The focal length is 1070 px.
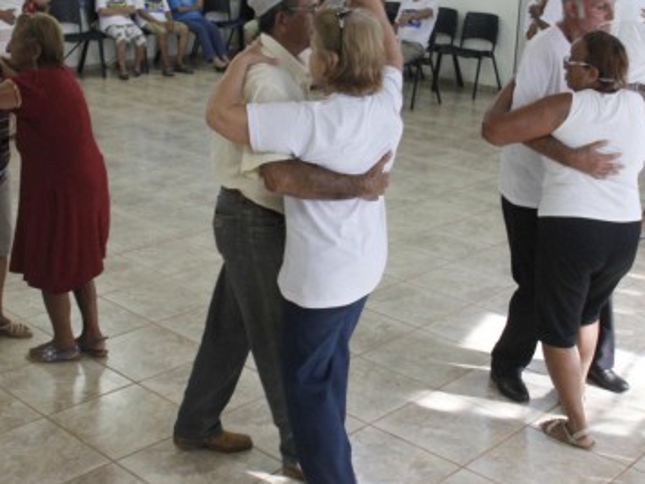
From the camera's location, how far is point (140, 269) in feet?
18.1

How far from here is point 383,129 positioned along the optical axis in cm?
292

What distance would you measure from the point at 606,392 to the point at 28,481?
88.2 inches

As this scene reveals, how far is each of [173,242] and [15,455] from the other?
2469mm

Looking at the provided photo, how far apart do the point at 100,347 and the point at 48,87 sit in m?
1.13

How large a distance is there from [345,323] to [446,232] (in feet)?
11.1

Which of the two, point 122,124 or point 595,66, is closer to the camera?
point 595,66

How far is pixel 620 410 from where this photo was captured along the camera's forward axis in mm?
4127

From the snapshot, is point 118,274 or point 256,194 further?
point 118,274

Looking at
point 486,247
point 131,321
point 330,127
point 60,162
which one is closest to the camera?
point 330,127

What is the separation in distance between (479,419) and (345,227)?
1.42 metres

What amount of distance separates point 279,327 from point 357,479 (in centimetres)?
68

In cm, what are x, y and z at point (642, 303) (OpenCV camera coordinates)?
(159, 31, 529)

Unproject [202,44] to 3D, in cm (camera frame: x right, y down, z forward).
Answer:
(-136, -223, 1204)

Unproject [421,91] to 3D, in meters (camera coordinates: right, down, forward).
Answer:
(1.03, -1.57, 11.13)

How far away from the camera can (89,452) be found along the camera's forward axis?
3.67m

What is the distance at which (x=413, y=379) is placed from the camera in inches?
170

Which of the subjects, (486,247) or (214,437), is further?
(486,247)

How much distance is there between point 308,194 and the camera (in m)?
2.85

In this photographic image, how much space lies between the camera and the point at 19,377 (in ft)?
13.8

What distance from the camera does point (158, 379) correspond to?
4.24 metres

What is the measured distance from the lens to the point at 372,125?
2875mm

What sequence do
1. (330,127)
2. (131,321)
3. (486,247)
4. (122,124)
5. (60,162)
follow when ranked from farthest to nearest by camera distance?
(122,124)
(486,247)
(131,321)
(60,162)
(330,127)
